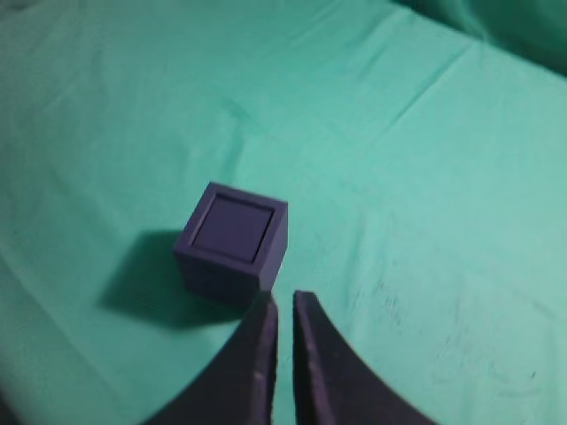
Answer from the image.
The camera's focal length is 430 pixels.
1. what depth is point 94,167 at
530 millimetres
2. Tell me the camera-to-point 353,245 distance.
467 millimetres
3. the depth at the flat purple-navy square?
384 millimetres
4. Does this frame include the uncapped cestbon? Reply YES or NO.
NO
